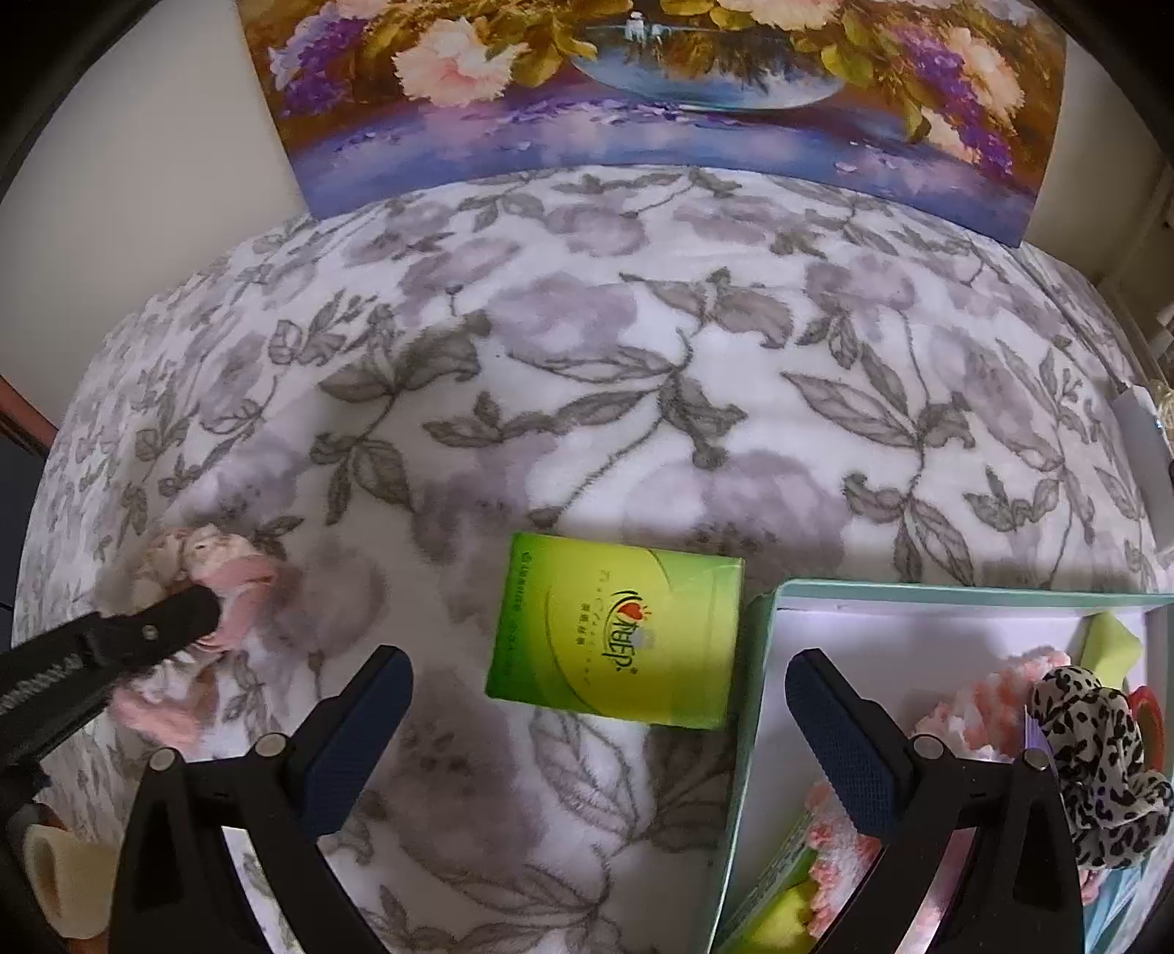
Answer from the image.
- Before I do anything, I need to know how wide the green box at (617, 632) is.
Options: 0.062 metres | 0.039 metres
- 0.062 metres
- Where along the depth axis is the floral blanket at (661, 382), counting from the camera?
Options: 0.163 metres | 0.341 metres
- 0.163 metres
